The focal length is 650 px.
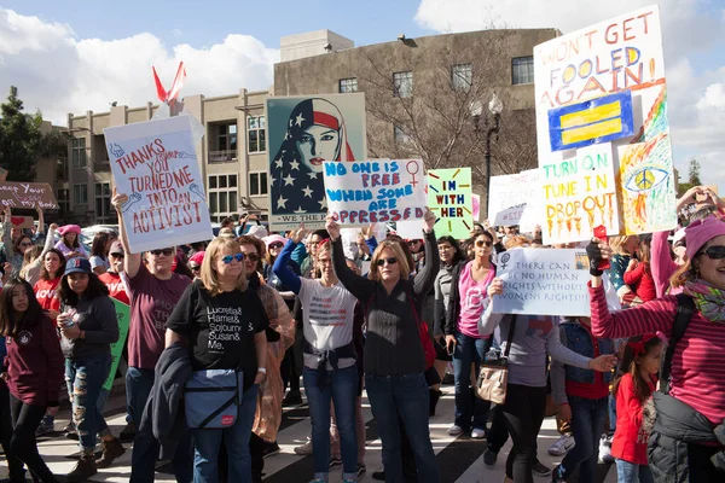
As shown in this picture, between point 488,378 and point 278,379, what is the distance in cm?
177

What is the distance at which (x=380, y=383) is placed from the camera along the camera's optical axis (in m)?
4.58

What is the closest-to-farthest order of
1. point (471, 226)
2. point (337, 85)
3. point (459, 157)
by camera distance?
1. point (471, 226)
2. point (459, 157)
3. point (337, 85)

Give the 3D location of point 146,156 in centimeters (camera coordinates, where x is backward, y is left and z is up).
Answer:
(-537, 178, 70)

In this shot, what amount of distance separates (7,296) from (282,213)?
2.93 meters

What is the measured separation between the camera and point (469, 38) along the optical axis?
2855 centimetres

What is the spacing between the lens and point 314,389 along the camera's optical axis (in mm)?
5109

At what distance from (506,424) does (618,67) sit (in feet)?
8.23

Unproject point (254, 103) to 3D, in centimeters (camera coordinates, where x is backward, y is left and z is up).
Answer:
(-4028, 671, 858)

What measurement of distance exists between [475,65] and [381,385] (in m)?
22.7

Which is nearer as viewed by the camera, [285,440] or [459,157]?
[285,440]

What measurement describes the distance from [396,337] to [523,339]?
94 centimetres

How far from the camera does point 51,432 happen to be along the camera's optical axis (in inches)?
271

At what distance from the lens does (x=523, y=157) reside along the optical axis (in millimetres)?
24141

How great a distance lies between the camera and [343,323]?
5281mm

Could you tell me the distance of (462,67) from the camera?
1043 inches

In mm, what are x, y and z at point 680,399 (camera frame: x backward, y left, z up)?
(-3211, -1575, -780)

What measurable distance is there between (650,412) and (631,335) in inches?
24.3

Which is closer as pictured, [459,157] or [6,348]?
[6,348]

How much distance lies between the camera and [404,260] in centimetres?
479

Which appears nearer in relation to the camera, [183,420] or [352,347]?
[183,420]

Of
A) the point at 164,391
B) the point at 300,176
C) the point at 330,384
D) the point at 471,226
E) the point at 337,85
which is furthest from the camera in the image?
the point at 337,85

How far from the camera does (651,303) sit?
338cm
